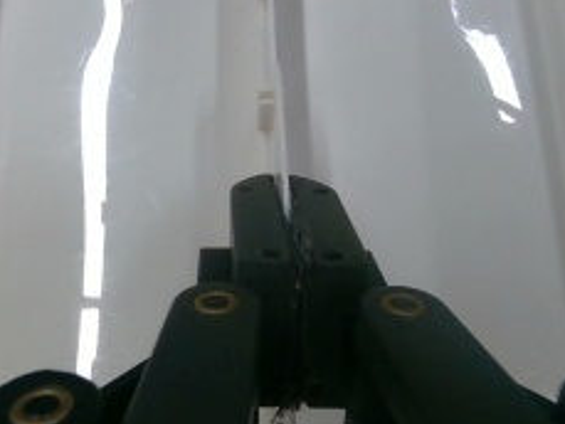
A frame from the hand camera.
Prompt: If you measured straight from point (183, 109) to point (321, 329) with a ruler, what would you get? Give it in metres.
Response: approx. 0.14 m

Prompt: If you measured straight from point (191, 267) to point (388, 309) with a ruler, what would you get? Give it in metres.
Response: approx. 0.12 m

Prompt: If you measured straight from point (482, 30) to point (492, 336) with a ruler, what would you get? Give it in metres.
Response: approx. 0.12 m

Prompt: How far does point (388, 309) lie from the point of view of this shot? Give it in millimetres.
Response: approx. 83 mm

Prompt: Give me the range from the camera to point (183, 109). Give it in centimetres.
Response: approx. 21 cm

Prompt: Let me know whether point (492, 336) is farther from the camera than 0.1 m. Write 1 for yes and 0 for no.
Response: 1

